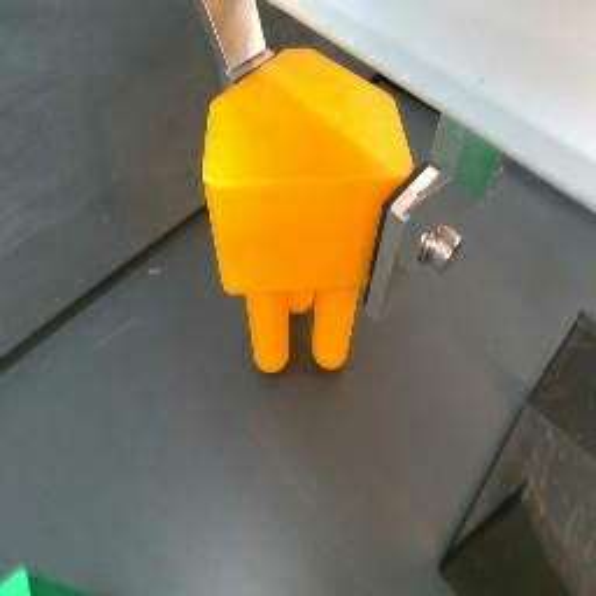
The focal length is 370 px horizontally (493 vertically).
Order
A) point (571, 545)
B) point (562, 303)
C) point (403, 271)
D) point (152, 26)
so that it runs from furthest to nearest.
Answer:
point (152, 26), point (562, 303), point (571, 545), point (403, 271)

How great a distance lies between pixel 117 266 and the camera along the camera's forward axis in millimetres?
227

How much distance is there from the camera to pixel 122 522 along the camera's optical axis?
164 mm

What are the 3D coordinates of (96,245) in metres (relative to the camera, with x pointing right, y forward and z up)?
(-0.119, 0.221, 0.025)

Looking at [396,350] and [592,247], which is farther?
[592,247]

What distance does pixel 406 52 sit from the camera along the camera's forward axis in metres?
0.071

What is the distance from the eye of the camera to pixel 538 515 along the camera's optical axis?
9.2cm

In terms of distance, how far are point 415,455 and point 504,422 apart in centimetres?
4.7

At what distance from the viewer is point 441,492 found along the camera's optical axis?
16.5 cm

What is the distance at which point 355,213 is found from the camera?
4.67 inches

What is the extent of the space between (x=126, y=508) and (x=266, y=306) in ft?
0.318

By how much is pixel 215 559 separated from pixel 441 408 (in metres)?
0.120

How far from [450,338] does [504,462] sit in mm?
56

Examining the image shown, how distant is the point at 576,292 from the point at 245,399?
19.9 centimetres

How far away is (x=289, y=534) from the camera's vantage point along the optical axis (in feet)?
0.523

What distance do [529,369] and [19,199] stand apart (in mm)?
288

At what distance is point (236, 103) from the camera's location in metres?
0.132

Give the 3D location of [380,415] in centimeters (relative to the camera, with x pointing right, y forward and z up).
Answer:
(4.5, 18.4, -4.4)

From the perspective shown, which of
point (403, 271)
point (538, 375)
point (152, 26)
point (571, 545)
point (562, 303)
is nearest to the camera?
point (403, 271)

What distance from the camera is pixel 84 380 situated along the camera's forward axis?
20.0cm

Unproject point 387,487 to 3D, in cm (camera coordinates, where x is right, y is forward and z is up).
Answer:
(4.4, 16.7, -6.5)

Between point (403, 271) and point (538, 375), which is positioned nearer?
point (403, 271)

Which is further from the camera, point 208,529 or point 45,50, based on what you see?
point 45,50
